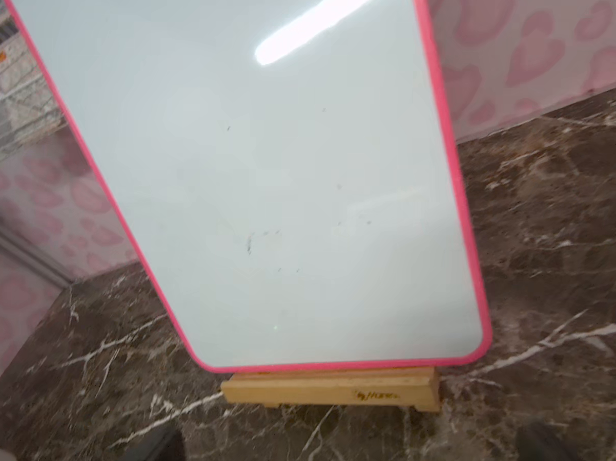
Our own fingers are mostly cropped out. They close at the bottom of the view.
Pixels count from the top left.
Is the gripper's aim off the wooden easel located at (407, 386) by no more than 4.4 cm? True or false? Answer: False.
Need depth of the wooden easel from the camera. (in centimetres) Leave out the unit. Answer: 23.9
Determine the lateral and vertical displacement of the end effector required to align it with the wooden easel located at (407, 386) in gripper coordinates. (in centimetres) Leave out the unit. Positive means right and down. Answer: [4.3, 9.9]
